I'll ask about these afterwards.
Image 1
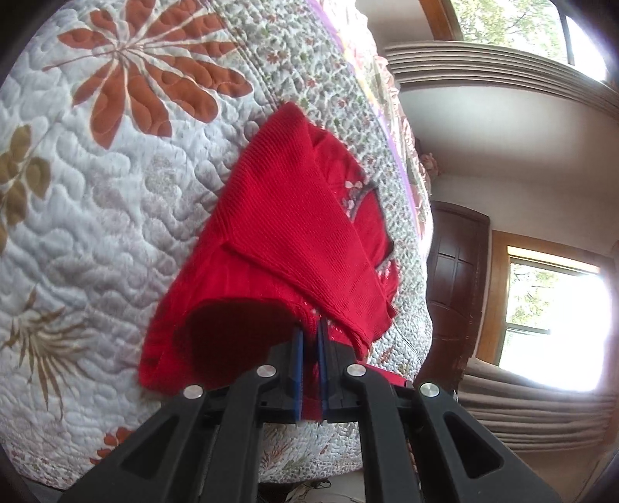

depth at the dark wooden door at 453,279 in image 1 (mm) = 1365
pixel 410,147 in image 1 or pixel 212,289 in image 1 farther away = pixel 410,147 in image 1
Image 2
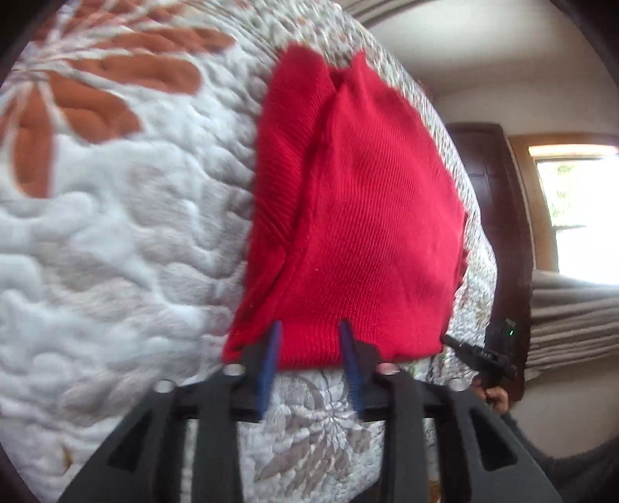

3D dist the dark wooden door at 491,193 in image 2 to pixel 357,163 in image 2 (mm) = 1535
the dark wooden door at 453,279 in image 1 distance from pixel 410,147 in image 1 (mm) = 885
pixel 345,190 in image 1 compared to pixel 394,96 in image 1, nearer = pixel 345,190 in image 1
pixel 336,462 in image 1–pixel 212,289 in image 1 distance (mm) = 750
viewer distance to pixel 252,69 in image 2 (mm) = 102
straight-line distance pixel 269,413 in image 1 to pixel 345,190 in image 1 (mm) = 299
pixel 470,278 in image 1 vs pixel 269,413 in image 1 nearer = pixel 269,413 in image 1
